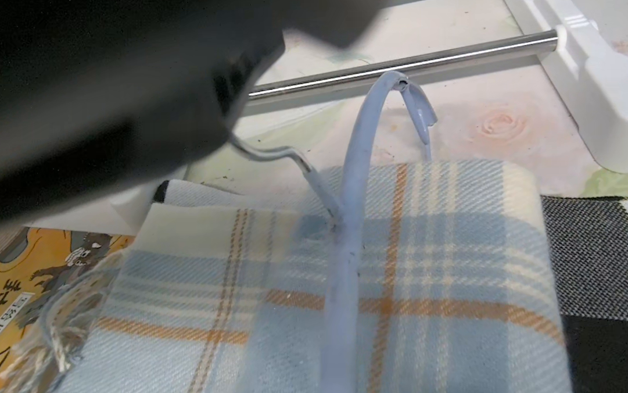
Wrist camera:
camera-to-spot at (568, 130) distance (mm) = 295
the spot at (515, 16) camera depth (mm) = 397
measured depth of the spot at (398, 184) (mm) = 240
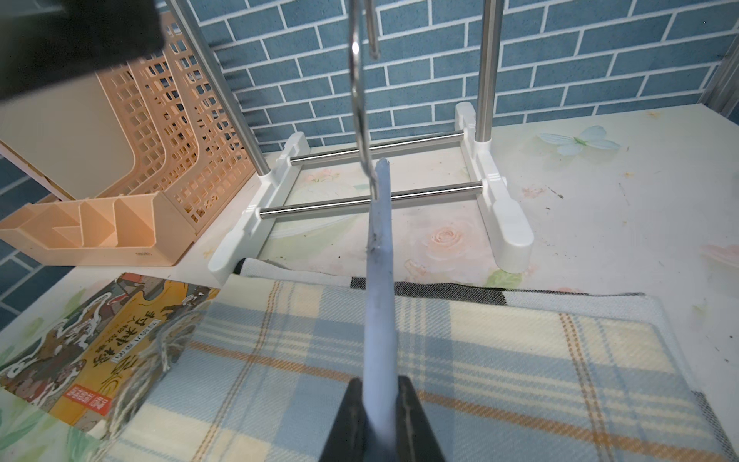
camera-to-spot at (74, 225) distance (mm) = 458
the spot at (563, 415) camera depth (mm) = 183
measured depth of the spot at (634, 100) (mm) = 501
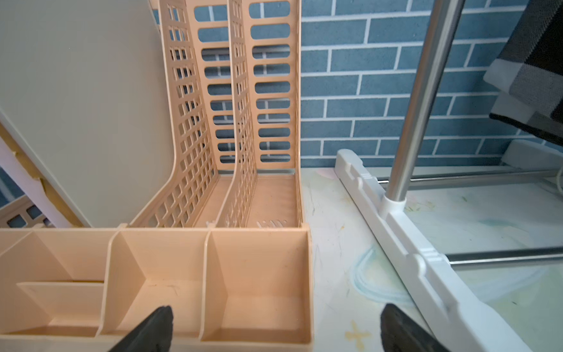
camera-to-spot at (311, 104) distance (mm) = 430
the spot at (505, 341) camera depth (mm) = 157
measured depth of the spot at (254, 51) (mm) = 377
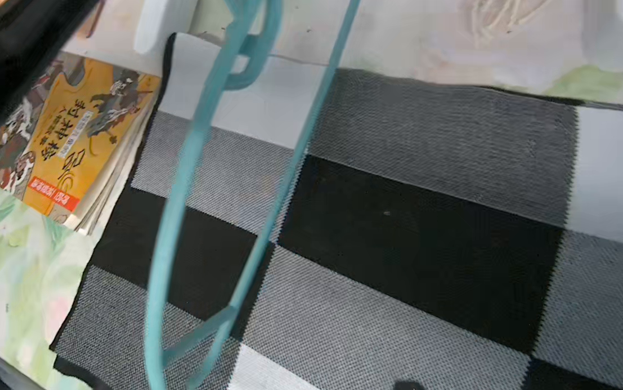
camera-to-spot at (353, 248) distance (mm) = 286
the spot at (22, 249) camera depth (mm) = 360
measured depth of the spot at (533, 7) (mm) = 318
